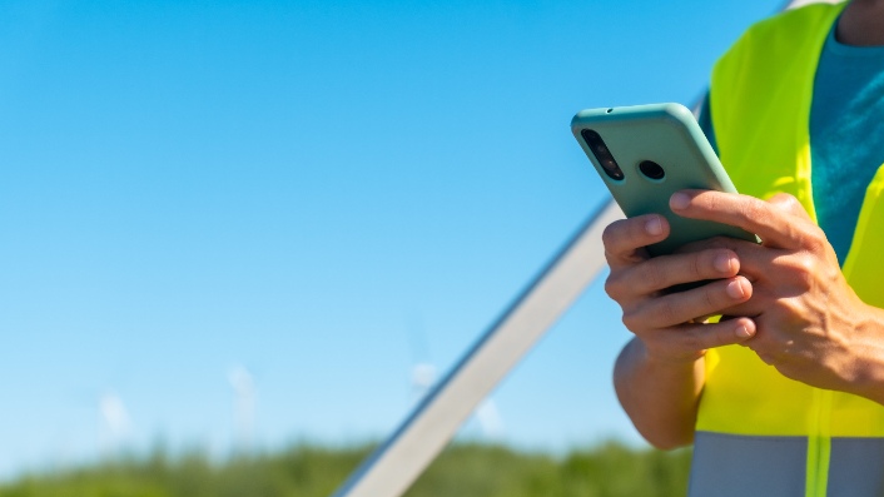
Measured from the camera, the mint green smartphone seen at <655, 165> is 1.14 m away.
The point at <567, 278> and the point at <823, 134> differ in depth, and the closer of them is the point at <823, 134>.
The range from the camera to the point at <771, 482> is 1.26 m.
